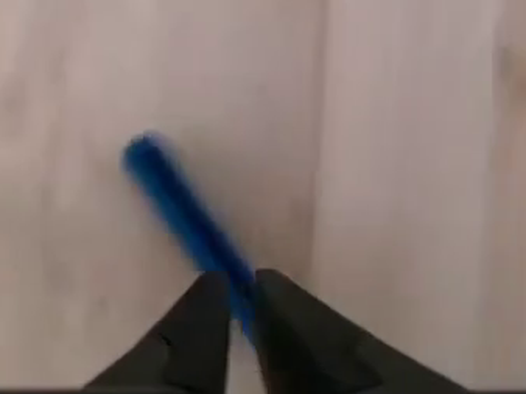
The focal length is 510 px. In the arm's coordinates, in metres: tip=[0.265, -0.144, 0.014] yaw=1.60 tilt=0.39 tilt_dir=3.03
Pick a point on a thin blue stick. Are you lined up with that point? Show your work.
Thin blue stick: at (181, 206)
Where the gripper would land: (231, 283)
Gap right in the image ~ -0.013 m
Gap up in the image ~ 0.020 m
Image right, in the arm's axes = (cos(yaw), sin(yaw)) = (cos(1.60), sin(1.60)) = (-0.029, 1.000)
Image up, in the arm's axes = (-sin(yaw), cos(yaw)) = (-1.000, -0.029)
Move = gap right * image right + gap up * image up = -0.013 * (-0.029, 1.000) + 0.020 * (-1.000, -0.029) = (-0.020, -0.014) m
New position = tip + move = (0.265, -0.144) + (-0.020, -0.014) = (0.245, -0.158) m
Length of the move = sqrt((-0.020)**2 + (-0.014)**2) = 0.024 m
Lined up (within 0.02 m)? 0.024 >= 0.02, so no
